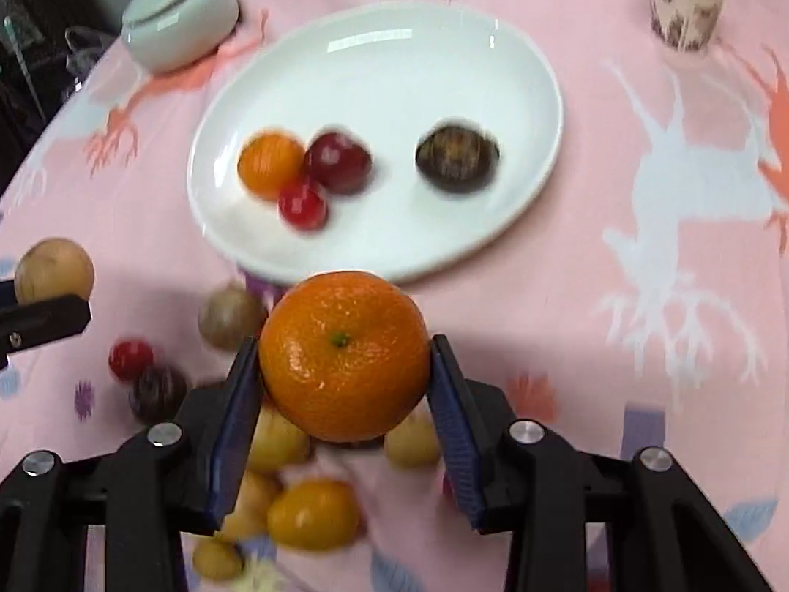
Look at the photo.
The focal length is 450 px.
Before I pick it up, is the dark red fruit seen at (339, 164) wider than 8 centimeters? nope
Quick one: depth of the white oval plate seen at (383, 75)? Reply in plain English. The camera sees the white oval plate seen at (383, 75) at a depth of 33.5 centimeters.
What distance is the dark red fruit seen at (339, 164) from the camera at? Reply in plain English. In this image, the depth of the dark red fruit seen at (339, 164) is roughly 26.1 centimeters.
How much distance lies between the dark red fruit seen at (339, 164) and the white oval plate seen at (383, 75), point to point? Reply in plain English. From the dark red fruit seen at (339, 164) to the white oval plate seen at (383, 75) it is 11.7 centimeters.
